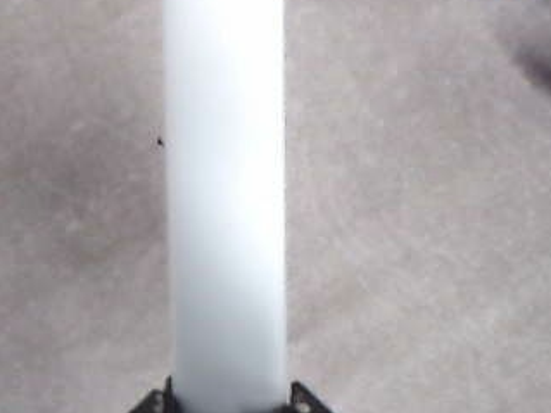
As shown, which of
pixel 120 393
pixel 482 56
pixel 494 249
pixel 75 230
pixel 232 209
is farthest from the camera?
pixel 482 56

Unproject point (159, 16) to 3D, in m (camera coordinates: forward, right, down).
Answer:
(0.377, -0.055, -0.090)

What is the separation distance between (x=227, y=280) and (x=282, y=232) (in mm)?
11

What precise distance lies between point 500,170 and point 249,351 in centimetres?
28.3

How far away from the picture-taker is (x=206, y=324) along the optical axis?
0.378ft

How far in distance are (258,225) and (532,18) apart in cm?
33.3

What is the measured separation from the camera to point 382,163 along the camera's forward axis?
0.367 m

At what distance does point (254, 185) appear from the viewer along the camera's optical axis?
115 mm

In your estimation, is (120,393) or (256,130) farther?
(120,393)

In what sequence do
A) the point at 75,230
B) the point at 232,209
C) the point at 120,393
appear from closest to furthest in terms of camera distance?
the point at 232,209, the point at 120,393, the point at 75,230

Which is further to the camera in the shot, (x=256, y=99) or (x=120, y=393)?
(x=120, y=393)

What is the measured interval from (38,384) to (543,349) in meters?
0.215

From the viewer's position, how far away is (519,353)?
0.344 metres

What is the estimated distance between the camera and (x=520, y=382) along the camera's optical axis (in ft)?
1.112

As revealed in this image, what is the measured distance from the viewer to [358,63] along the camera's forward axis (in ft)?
1.259

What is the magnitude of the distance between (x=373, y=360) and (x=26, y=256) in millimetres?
155

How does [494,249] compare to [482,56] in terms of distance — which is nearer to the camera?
[494,249]

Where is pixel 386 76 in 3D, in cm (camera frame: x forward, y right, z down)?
(38.3, 5.3, -6.2)

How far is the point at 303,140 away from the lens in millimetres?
365

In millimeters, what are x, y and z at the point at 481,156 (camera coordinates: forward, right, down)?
(375, 96, -23)

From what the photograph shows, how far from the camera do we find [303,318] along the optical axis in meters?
0.336

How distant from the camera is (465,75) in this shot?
15.33 inches

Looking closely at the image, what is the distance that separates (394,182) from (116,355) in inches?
5.81
